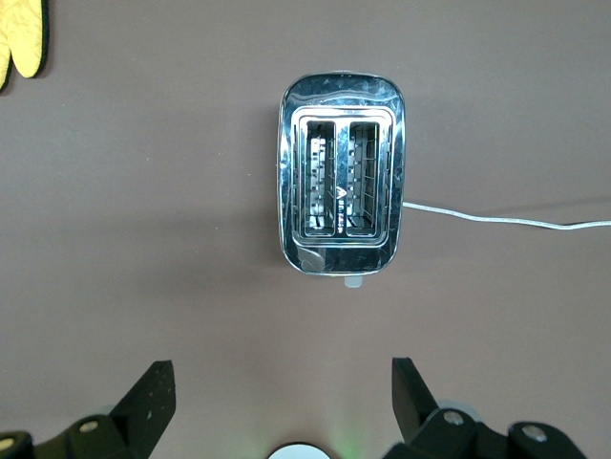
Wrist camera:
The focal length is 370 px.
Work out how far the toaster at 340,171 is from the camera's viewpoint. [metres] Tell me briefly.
Looks like 0.447 m.
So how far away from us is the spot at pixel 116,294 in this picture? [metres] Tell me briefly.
Maybe 0.667 m.
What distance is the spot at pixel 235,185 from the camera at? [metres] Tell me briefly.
Maybe 0.631 m.
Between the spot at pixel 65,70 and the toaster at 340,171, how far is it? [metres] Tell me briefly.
0.496 m or so.
